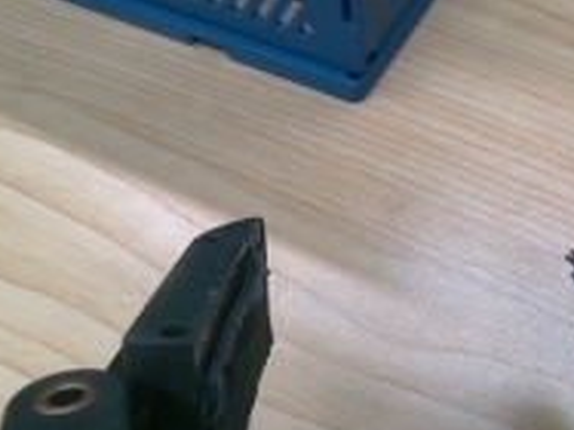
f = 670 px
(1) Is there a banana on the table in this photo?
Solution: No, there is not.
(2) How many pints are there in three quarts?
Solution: Six pints.
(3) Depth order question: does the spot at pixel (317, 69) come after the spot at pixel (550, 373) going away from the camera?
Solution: yes
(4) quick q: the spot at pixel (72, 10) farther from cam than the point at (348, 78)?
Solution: yes
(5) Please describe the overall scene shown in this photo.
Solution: The photo shows a pale surface with a wood-grain pattern, viewed from above at an angle. Part of a blue plastic object with slotted openings is visible at the top, and a dark gripper finger extends from the lower left. A small dark item is only just visible at the right edge.
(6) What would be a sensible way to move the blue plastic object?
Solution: Grip it securely by a solid edge and lift it gently, keeping it level.
